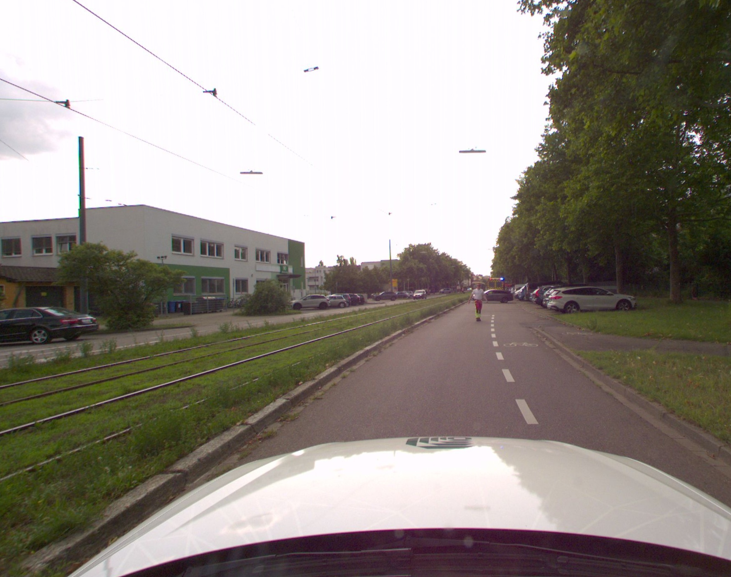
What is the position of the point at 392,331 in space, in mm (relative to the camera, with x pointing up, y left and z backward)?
(-1397, -968, -13130)

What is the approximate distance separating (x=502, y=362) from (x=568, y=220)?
1402 centimetres

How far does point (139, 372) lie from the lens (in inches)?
360

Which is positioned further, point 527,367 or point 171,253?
point 171,253

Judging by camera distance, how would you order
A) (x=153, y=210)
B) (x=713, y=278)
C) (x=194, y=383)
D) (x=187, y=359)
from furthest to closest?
(x=153, y=210)
(x=713, y=278)
(x=187, y=359)
(x=194, y=383)

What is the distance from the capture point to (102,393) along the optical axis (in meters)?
7.43

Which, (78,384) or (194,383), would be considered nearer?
(194,383)

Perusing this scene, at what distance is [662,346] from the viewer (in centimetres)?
809

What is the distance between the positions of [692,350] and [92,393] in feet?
36.2

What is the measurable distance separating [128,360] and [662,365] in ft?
38.8

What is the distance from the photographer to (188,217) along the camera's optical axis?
1666 inches

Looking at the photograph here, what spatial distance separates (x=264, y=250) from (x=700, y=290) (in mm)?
47115

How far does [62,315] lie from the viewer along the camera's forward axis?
17813 millimetres

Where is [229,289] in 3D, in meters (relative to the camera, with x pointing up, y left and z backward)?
(-0.07, 14.49, -47.70)

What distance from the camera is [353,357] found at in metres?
8.46

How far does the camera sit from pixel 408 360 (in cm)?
840

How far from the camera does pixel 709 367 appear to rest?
5.45 m

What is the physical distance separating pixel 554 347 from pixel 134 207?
37.7m

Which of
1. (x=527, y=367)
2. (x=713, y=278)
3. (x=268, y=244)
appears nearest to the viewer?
(x=527, y=367)

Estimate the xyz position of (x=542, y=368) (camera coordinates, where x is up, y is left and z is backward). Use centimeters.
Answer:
(-144, -321, -683)

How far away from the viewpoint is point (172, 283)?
25.6 metres

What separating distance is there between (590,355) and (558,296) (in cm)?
1447

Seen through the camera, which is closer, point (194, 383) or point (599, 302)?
point (194, 383)
